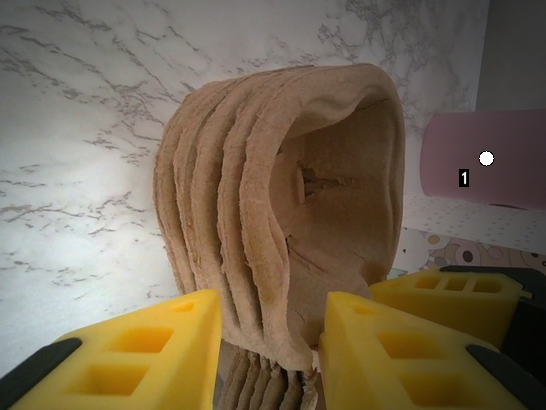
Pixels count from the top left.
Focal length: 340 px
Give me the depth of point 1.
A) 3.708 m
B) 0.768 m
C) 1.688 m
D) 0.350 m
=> D
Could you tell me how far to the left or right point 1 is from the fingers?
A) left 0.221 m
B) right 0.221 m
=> B
